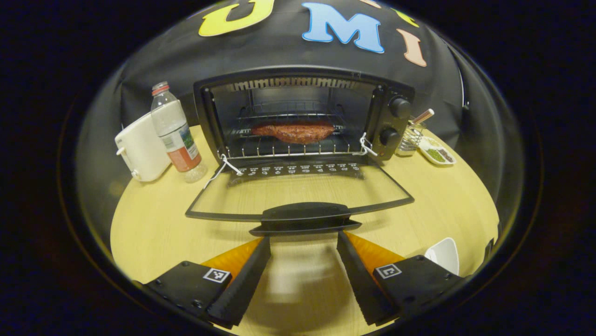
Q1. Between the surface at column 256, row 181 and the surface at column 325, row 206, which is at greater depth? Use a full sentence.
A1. In terms of distance to the camera, between the surface at column 256, row 181 and the surface at column 325, row 206 the larger belongs to the surface at column 256, row 181.

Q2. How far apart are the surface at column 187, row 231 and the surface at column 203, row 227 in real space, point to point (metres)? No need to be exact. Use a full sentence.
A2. The 3D distance between the surface at column 187, row 231 and the surface at column 203, row 227 comes to 0.03 meters.

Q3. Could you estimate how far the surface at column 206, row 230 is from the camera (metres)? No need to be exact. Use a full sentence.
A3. Relative to the camera, the surface at column 206, row 230 sits at a depth of 0.18 meters.

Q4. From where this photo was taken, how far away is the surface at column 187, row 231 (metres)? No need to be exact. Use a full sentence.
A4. The surface at column 187, row 231 appears at a camera distance of 0.18 meters.

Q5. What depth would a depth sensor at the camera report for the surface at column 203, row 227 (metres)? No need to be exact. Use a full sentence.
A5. The distance between the camera and the surface at column 203, row 227 comes out to 0.19 meters.

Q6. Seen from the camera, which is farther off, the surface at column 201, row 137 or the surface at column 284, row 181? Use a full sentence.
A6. As for the surface at column 201, row 137 and the surface at column 284, row 181, the farther away is the surface at column 201, row 137.

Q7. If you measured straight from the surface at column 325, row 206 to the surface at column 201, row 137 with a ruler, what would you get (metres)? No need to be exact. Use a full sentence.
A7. The distance of the surface at column 325, row 206 from the surface at column 201, row 137 is about 0.46 meters.

